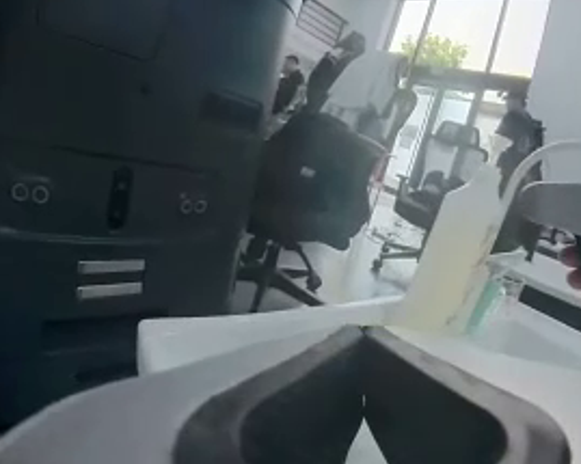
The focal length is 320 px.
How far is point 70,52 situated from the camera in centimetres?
32.5

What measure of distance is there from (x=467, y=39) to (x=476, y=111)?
133.6cm

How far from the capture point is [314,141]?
1177mm

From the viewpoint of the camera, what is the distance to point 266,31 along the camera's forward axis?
48.0 centimetres

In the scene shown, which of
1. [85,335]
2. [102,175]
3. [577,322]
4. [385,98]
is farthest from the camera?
[385,98]

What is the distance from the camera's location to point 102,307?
0.487 meters

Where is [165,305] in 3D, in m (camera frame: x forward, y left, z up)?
(0.571, 0.216, -0.129)

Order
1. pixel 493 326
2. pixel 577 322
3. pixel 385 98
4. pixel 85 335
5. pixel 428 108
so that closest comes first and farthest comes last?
pixel 85 335
pixel 493 326
pixel 577 322
pixel 385 98
pixel 428 108

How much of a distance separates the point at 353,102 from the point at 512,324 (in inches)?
38.05

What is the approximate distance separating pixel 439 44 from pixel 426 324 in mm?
6135

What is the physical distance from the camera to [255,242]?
1235 millimetres

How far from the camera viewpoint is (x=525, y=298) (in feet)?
3.225

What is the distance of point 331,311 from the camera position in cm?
41.2

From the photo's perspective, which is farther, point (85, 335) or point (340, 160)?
point (340, 160)

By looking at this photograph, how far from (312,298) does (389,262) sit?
1.373 metres

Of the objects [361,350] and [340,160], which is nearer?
[361,350]

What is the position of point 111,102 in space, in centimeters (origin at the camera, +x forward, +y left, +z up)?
(38.2, 23.5, 15.4)

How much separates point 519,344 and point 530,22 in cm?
551.0

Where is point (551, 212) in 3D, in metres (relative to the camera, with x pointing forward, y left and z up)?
(0.137, -0.136, 0.005)

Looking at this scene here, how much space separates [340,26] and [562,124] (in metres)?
4.913

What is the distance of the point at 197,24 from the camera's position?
40.0 cm

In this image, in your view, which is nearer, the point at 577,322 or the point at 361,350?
the point at 361,350

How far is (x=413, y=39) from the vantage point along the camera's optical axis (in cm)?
515.3
